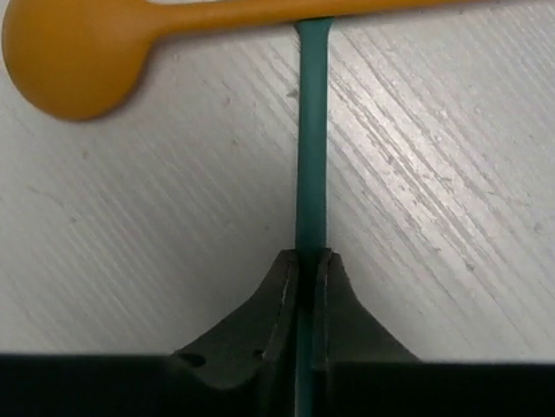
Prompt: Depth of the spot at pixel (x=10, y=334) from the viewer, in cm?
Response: That's 15.7 cm.

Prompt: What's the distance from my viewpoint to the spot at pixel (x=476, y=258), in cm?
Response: Close to 14.6 cm.

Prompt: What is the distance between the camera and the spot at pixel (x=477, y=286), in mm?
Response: Roughly 147 mm from the viewpoint.

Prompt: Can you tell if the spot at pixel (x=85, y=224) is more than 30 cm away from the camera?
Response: No.

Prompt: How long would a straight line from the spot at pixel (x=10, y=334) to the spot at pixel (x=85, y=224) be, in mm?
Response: I'd say 38 mm.

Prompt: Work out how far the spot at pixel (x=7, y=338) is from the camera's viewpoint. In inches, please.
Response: The camera is 6.2 in from the spot at pixel (x=7, y=338).

